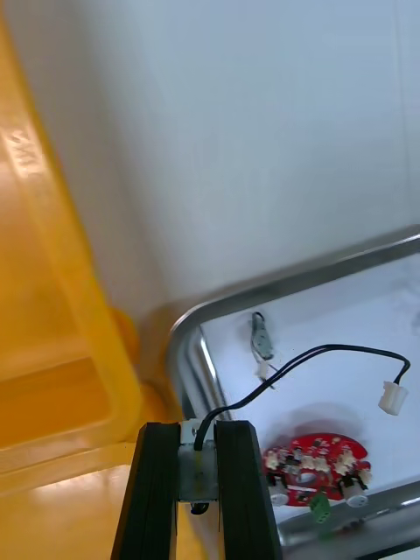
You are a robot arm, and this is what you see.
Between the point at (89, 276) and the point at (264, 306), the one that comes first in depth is the point at (89, 276).
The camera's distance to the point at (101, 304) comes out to 15.5 cm.
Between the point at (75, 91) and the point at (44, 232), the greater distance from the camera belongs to the point at (75, 91).
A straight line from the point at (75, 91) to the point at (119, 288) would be 11.8 cm long.
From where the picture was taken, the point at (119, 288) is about 22.6 cm away.
